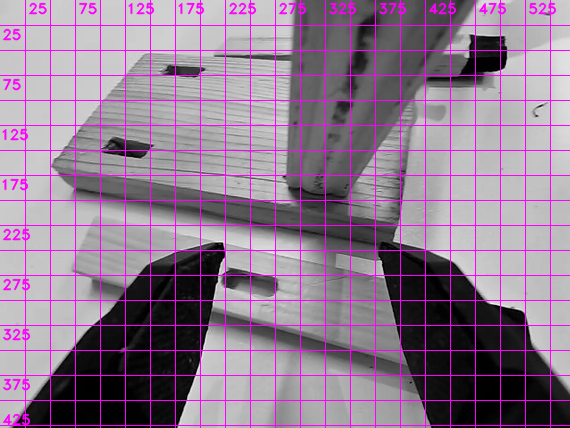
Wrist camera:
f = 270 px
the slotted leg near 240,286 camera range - 5.5 in.
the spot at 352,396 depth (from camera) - 5.0 in.
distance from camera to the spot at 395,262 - 3.4 in.
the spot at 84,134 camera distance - 7.3 in.
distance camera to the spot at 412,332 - 2.9 in.
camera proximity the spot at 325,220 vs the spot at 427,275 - The spot at 427,275.
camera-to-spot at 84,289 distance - 6.6 in.
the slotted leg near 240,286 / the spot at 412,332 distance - 3.4 in.
